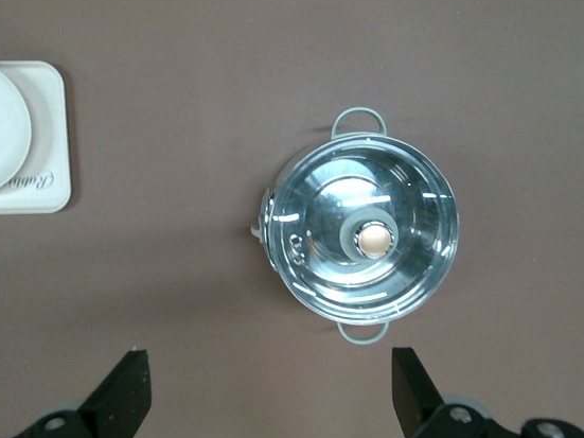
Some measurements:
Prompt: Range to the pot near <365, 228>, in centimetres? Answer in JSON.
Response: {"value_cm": 46.9}

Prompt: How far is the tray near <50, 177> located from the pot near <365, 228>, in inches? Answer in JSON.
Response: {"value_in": 18.6}

